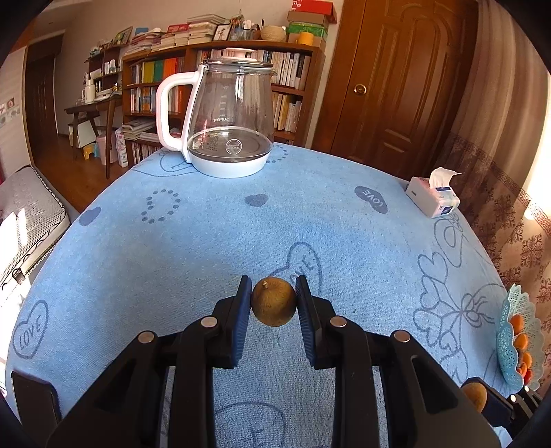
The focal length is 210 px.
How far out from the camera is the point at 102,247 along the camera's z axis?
17.9 cm

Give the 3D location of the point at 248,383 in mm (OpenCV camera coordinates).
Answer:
(-19, 120, 129)

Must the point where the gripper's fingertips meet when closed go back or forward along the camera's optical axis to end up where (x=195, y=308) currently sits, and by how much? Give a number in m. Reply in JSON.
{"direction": "forward", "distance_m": 0.037}

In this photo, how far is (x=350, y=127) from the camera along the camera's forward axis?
45.14 inches

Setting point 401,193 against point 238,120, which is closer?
point 238,120

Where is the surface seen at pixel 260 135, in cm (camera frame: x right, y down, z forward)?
(-2.1, -14.7, 31.7)

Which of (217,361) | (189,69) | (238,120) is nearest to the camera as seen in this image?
(217,361)

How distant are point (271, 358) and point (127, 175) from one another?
1.074ft

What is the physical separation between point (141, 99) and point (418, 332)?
81.44 inches

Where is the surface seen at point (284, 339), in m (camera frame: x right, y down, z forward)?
(0.009, 0.095, 0.162)

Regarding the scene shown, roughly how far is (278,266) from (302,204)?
0.12 m

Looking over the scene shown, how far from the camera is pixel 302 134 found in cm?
117.7

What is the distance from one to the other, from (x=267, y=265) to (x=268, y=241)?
0.03 meters

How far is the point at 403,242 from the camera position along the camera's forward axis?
27.9cm

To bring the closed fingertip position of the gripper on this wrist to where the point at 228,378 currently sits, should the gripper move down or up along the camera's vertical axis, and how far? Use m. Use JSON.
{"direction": "down", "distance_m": 0.081}

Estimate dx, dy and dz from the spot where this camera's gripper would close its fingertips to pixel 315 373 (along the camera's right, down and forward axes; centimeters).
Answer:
(3.5, 8.5, 1.1)

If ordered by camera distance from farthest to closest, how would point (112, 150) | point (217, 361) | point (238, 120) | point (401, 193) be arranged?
point (112, 150) → point (401, 193) → point (238, 120) → point (217, 361)

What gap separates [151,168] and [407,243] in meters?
0.43

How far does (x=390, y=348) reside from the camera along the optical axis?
62 millimetres

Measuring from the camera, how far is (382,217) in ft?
1.04

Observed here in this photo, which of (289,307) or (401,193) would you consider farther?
(401,193)

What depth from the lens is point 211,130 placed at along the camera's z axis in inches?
11.37

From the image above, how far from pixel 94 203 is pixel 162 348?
0.887 ft

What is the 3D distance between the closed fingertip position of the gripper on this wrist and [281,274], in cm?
8.2

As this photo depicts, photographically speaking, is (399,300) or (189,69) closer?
(399,300)

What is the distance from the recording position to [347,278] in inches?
8.67

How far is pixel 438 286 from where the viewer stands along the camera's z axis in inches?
8.76
